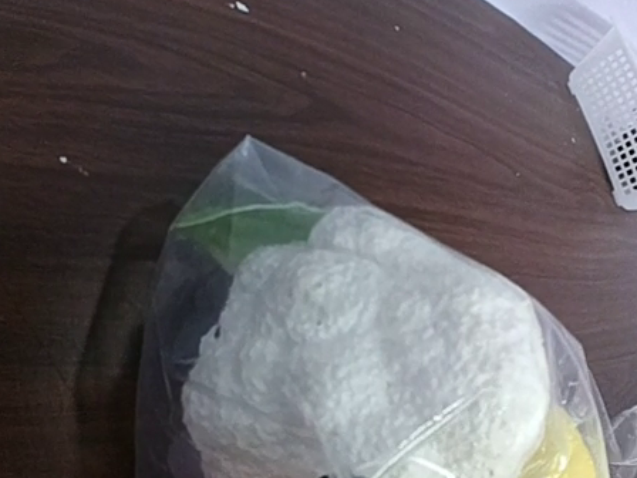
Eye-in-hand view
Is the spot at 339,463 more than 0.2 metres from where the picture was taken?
nope

